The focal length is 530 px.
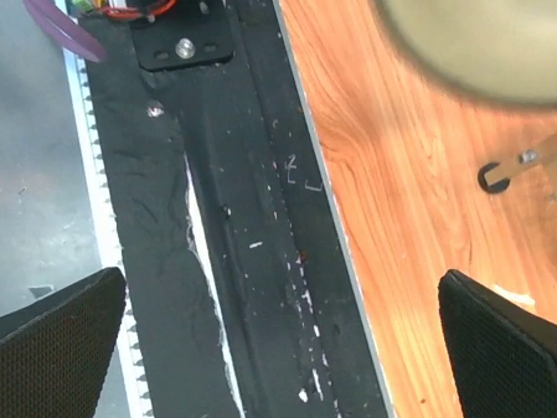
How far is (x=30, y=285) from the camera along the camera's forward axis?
34.5cm

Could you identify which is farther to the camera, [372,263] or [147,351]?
[372,263]

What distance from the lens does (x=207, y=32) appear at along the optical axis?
395mm

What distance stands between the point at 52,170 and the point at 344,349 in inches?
9.05

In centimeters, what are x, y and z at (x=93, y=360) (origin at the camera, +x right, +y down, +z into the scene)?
(-4.4, 3.6, 12.9)

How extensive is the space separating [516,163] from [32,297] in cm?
32.5

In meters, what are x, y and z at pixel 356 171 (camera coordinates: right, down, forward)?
(0.058, -0.027, 0.389)

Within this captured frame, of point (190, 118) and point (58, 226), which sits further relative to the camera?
point (190, 118)

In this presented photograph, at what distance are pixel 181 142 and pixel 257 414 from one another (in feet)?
0.623

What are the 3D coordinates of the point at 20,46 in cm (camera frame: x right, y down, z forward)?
(-18.1, -11.4, 38.2)

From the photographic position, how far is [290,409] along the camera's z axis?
34.5cm

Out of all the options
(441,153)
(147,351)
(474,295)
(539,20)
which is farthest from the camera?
(441,153)

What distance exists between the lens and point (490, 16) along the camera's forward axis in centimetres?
20.2

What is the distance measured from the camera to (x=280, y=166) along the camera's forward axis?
38.7 cm

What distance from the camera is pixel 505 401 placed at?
0.323ft

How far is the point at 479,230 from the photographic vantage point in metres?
0.387

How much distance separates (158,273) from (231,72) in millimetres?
155

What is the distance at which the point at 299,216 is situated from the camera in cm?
37.9

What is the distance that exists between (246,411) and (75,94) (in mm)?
244

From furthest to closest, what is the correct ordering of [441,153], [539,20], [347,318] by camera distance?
[441,153] → [347,318] → [539,20]

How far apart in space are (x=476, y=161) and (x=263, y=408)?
0.777 feet

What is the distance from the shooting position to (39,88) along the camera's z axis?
0.376 meters
